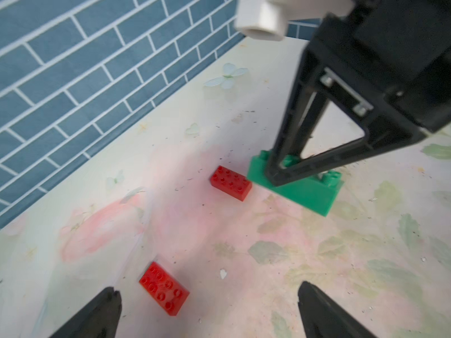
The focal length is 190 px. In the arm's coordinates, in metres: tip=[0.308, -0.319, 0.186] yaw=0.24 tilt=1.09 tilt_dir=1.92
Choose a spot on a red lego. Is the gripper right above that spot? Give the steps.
Red lego: at (167, 291)
Spot straight below the gripper: (238, 308)
Gap right in the picture ≈ -0.088 m
Gap up in the picture ≈ 0.018 m
Picture right, in the arm's axes = (cos(yaw), sin(yaw)) = (cos(0.24), sin(0.24)) = (0.971, 0.238)
Picture up, in the arm's axes = (-sin(yaw), cos(yaw)) = (-0.238, 0.971)
Move = gap right * picture right + gap up * picture up = -0.088 * (0.971, 0.238) + 0.018 * (-0.238, 0.971) = (-0.090, -0.003) m
Target = tip + move = (0.308, -0.319) + (-0.090, -0.003) = (0.218, -0.322) m
Length of the move = sqrt((-0.090)^2 + (-0.003)^2) = 0.090 m
Lined up (within 0.02 m)? 0.090 >= 0.02, so no
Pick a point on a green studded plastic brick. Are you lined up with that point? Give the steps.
Green studded plastic brick: at (313, 191)
Spot straight below the gripper: (238, 308)
Gap right in the picture ≈ 0.075 m
Gap up in the picture ≈ 0.061 m
Picture right, in the arm's axes = (cos(yaw), sin(yaw)) = (cos(0.24), sin(0.24)) = (0.971, 0.238)
Picture up, in the arm's axes = (-sin(yaw), cos(yaw)) = (-0.238, 0.971)
Move = gap right * picture right + gap up * picture up = 0.075 * (0.971, 0.238) + 0.061 * (-0.238, 0.971) = (0.058, 0.077) m
Target = tip + move = (0.308, -0.319) + (0.058, 0.077) = (0.366, -0.242) m
Length of the move = sqrt(0.058^2 + 0.077^2) = 0.096 m
Lined up (within 0.02 m)? 0.096 >= 0.02, so no
